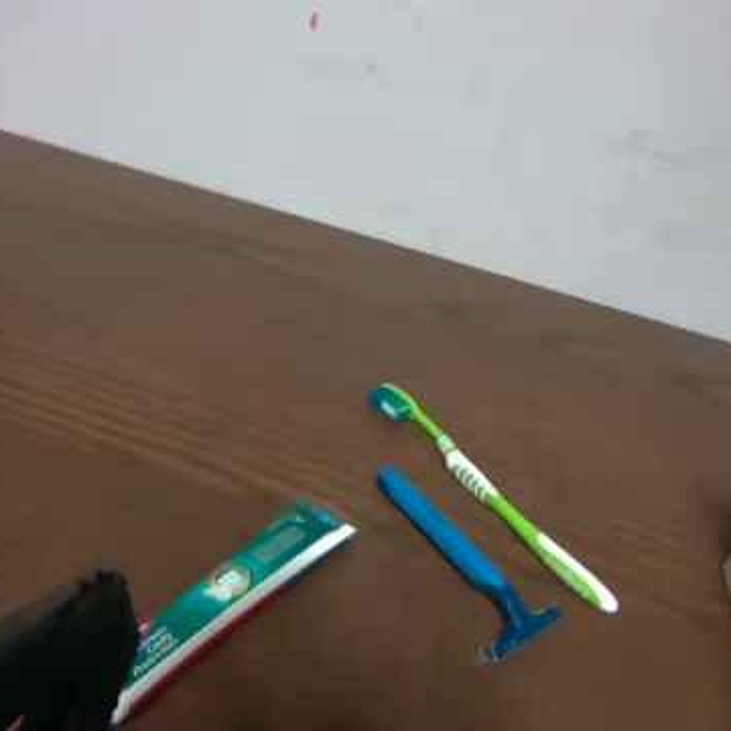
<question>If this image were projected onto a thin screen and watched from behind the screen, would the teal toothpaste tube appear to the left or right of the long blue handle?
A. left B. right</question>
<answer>B</answer>
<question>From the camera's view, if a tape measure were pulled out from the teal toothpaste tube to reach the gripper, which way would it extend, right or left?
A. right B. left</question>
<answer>A</answer>
